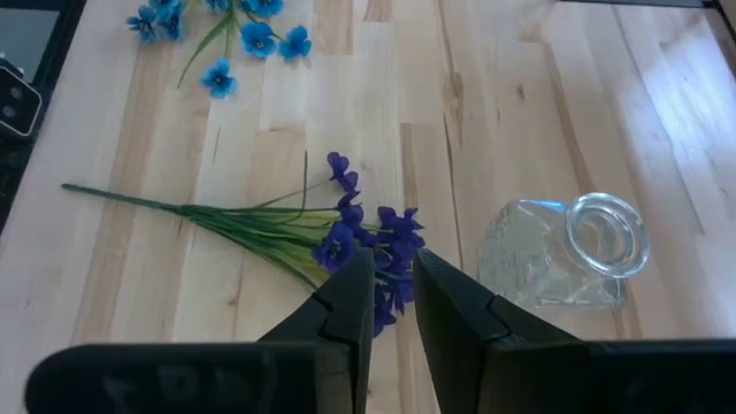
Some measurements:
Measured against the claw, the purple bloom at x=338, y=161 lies left.
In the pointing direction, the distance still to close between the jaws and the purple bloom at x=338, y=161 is 22.2 centimeters.
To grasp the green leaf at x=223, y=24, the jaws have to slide left.
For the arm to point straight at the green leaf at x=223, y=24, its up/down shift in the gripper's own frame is 9.4 centimeters up.
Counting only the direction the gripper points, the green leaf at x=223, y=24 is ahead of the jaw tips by 31.5 centimeters.
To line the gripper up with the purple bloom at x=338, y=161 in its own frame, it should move 3.5 centimeters left and 2.4 centimeters down.
